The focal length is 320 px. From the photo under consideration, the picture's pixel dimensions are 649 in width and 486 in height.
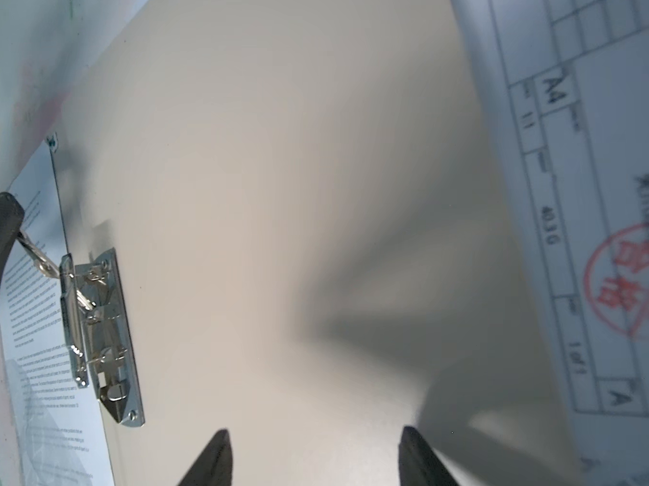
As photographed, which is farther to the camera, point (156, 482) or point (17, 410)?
point (17, 410)

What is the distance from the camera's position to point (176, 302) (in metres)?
0.161

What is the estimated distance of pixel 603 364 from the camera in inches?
3.08

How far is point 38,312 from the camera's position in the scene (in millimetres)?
271

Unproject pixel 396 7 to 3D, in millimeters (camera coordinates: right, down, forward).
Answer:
(21, -66, 102)

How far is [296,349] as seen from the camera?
0.123 meters

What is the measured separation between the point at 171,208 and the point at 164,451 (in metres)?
0.127

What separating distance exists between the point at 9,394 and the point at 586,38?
20.69 inches

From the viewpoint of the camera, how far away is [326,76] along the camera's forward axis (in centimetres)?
11.4

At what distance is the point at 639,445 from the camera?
0.246 feet

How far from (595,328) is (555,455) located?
32mm

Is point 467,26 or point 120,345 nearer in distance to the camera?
point 467,26

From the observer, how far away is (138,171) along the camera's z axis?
0.579ft

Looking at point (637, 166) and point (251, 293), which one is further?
point (251, 293)

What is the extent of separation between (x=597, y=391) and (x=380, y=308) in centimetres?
5.6

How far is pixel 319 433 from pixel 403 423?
0.113ft

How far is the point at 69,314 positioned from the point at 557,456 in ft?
0.727

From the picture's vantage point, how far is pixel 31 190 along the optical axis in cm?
26.6

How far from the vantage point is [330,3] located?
112 millimetres

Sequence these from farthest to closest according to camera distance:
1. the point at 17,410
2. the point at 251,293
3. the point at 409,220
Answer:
1. the point at 17,410
2. the point at 251,293
3. the point at 409,220

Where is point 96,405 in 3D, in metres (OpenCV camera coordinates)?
(-0.161, 0.108, 0.216)

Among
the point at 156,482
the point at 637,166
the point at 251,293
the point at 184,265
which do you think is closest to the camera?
the point at 637,166

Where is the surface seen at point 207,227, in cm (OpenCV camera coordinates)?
(-5.4, -0.6, 14.7)
